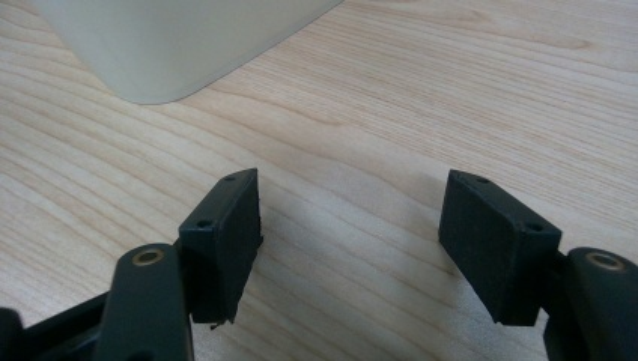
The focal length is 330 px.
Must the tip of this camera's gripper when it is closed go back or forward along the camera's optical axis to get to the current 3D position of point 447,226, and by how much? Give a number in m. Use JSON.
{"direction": "back", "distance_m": 0.021}

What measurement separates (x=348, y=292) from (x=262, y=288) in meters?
0.03

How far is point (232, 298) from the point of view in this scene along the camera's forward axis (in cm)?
7.0

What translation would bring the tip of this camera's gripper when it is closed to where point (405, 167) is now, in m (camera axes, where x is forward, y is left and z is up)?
(0.007, -0.023, 0.011)

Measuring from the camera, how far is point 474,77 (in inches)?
5.62

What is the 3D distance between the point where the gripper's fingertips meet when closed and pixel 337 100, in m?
0.05

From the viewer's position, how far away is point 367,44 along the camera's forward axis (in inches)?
6.06

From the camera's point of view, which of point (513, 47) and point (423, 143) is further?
point (513, 47)

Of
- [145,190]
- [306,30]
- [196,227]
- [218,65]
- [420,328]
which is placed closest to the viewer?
[196,227]

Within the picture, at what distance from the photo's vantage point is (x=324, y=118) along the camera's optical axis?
0.13m

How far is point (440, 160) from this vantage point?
12.1cm

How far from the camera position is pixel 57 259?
10.4 cm

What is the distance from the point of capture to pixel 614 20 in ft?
0.53

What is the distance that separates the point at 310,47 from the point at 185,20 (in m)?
0.06

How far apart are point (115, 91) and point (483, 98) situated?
15.3 cm

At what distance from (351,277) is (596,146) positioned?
0.11 metres

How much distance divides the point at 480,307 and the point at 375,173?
2.10 inches

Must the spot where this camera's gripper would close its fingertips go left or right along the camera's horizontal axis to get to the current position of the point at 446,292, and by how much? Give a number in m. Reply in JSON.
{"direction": "right", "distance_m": 0.030}

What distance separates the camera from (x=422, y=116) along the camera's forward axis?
13.2 cm

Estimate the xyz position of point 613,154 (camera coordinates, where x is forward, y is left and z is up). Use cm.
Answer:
(12.2, -11.1, 1.0)

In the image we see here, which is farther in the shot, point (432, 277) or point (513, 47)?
point (513, 47)

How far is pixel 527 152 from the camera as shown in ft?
0.40

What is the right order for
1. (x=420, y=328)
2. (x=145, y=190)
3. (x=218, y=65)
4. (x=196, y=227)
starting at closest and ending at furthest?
1. (x=196, y=227)
2. (x=420, y=328)
3. (x=145, y=190)
4. (x=218, y=65)

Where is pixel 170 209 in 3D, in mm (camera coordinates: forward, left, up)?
(112, 51, -10)

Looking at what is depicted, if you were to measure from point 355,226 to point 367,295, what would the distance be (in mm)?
22

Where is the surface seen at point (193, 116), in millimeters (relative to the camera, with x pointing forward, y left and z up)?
(133, 51, 26)

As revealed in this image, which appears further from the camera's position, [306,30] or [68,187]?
[306,30]
